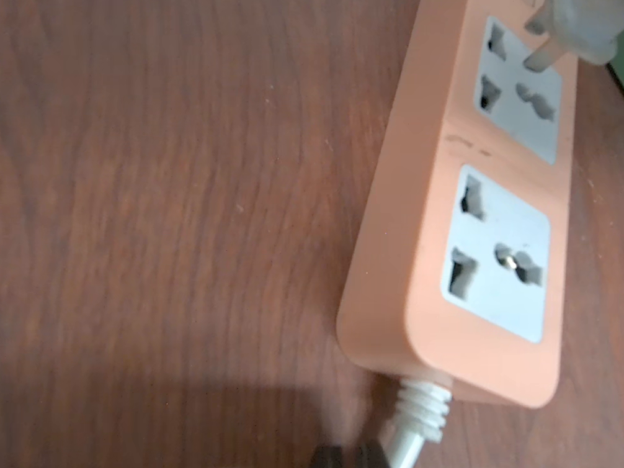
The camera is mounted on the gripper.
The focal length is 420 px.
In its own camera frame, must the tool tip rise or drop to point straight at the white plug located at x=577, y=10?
Up.
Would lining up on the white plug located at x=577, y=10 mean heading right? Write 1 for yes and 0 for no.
1
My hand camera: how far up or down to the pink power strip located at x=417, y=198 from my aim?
0.048 m up.
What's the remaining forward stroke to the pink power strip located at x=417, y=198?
0.025 m.
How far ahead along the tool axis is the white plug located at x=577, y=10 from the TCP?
0.047 m.
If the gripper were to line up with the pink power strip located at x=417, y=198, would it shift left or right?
Right.
